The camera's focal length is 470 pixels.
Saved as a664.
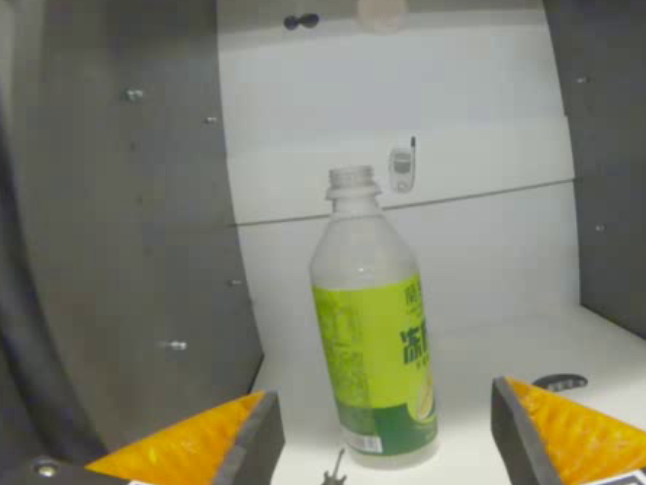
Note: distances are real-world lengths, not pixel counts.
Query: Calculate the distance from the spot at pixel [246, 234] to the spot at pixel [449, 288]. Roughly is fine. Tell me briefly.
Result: Straight line: 23 cm.
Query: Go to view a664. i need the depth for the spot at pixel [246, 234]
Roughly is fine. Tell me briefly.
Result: Close to 50 cm.
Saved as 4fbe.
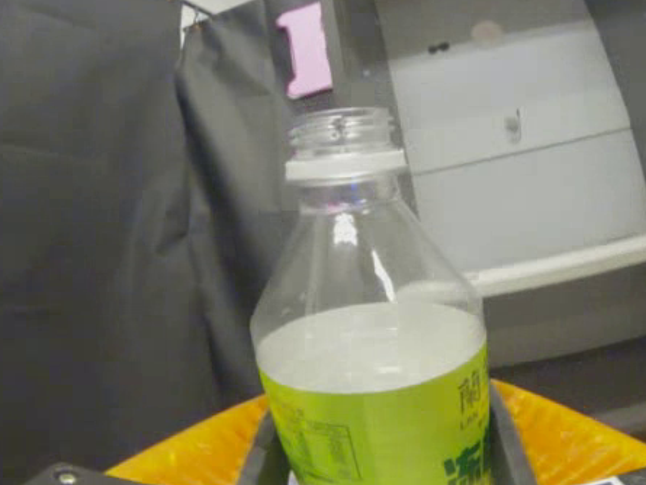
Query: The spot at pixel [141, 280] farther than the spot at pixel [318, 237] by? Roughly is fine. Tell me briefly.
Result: Roughly 100 cm farther from the camera.
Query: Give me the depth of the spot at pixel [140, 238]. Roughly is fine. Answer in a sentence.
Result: The camera is 114 cm from the spot at pixel [140, 238].
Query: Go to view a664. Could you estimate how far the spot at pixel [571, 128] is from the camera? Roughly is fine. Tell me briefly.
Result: Depth: 45 cm.
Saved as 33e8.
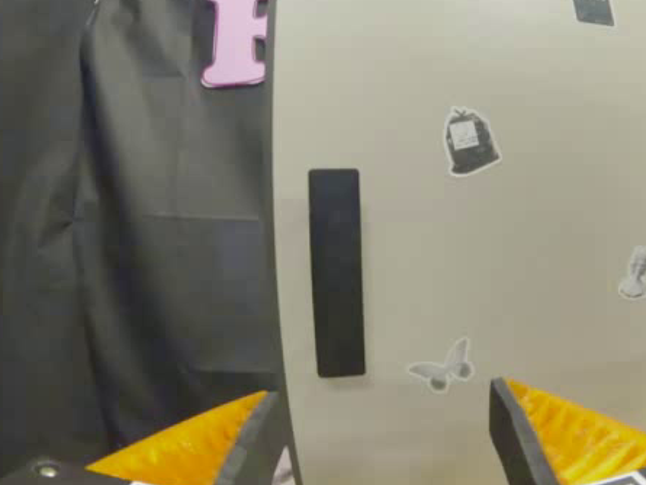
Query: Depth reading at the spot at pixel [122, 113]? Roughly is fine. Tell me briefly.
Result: Roughly 107 cm.
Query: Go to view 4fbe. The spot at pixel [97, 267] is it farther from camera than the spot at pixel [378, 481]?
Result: yep
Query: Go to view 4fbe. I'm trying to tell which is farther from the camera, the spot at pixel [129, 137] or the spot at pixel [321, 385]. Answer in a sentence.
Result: That would be the spot at pixel [129, 137].
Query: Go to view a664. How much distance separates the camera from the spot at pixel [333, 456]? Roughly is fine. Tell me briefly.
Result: Roughly 33 cm.
